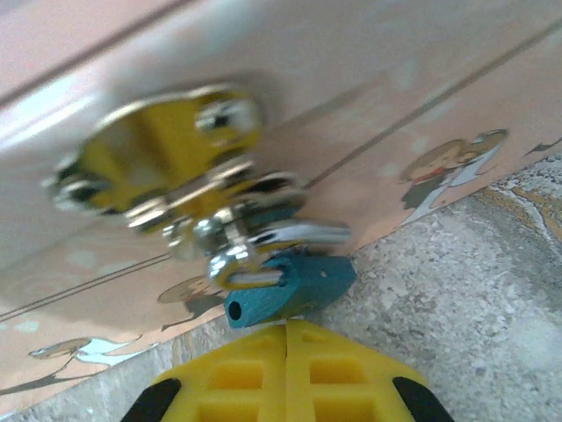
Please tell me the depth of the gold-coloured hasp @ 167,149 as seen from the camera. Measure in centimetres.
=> about 4.5 cm
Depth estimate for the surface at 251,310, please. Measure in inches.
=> about 2.9 in
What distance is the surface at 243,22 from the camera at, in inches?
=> about 1.5 in
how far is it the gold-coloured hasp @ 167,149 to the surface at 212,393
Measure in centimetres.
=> about 4.3 cm
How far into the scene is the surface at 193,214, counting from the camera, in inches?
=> about 2.2 in
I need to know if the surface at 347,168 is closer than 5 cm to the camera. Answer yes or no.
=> no
